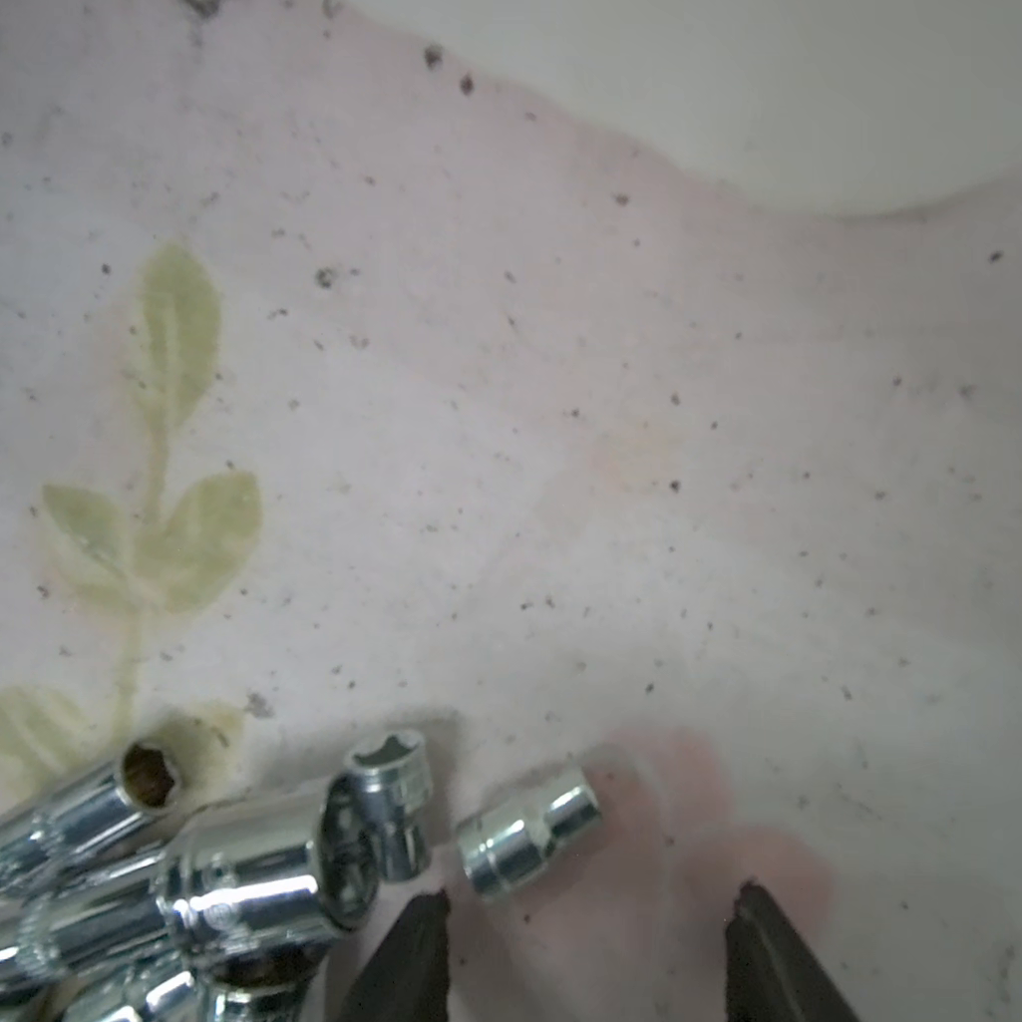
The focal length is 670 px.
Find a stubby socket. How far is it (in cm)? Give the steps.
Pixel: (392, 780)
Opposite edges: (379, 736), (422, 873)
Span in pixels = √((422 - 379)² + (873 - 736)²) = 144 px
Real span ≈ 2.0 cm
Depth = focal length · real span / span in pixels = 670 · 2.0 / 144 = 9.3 cm
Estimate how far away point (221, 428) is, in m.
0.10
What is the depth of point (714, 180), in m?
0.10
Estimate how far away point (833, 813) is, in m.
0.10
